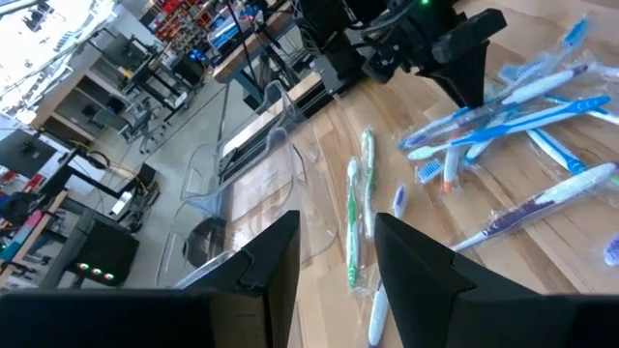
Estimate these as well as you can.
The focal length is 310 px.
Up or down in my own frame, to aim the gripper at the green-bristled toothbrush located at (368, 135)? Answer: Down
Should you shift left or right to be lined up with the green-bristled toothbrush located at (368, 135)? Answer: Right
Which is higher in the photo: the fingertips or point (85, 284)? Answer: The fingertips
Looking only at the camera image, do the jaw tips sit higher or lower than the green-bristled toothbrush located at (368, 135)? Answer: Lower
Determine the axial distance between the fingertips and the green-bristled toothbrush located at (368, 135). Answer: 36.9 centimetres
